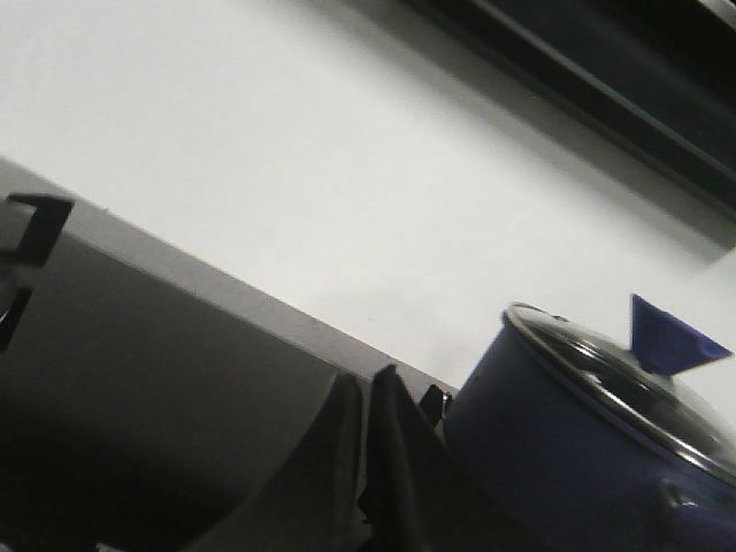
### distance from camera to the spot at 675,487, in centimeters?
Seen from the camera, the spot at 675,487 lies at a depth of 26.2 cm.

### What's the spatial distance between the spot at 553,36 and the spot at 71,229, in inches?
The straight-line distance between the spot at 553,36 and the spot at 71,229 is 17.4 in.

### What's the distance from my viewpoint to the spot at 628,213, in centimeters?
The spot at 628,213 is at a depth of 59.8 cm.

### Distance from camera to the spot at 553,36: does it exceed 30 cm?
Yes

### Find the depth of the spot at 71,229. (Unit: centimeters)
In this image, the depth of the spot at 71,229 is roughly 48.5 cm.

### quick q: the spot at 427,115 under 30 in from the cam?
Yes

